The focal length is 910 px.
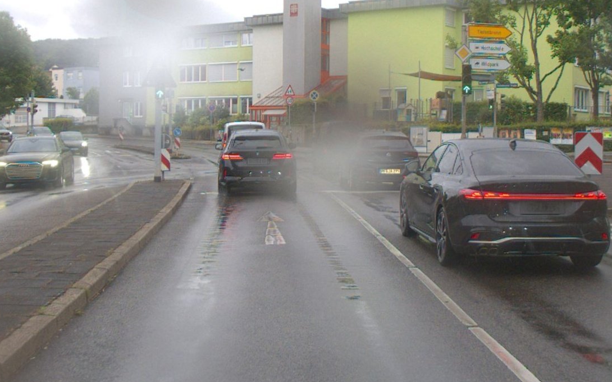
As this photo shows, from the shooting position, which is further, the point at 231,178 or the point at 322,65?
the point at 322,65

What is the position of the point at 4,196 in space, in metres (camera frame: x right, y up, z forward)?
(-7.17, -0.12, 21.57)

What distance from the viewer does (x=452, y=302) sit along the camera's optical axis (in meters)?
8.08

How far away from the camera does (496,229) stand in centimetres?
961

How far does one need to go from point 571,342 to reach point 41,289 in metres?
5.28

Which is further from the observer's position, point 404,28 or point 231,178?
point 404,28

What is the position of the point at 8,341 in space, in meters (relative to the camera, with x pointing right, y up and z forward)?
(-1.91, -0.92, 5.89)

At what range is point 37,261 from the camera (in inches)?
368

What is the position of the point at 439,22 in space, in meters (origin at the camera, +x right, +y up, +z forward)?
(10.51, 12.55, 70.43)

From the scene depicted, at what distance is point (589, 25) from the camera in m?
57.6

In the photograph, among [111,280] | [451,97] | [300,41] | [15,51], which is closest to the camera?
[111,280]

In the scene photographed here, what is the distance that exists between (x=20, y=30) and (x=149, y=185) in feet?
119

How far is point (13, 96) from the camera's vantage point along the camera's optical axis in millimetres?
55549

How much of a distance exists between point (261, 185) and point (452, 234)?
11406mm

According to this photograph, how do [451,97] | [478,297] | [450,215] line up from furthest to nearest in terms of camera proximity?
[451,97] > [450,215] > [478,297]

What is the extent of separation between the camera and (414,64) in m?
71.9

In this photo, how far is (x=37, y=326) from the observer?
641 centimetres

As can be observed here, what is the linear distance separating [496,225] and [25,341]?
5.31m

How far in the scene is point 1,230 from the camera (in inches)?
537

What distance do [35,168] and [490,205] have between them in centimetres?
1883

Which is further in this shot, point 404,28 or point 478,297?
point 404,28

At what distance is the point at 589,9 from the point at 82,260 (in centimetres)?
5327

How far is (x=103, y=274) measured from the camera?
8.83 meters
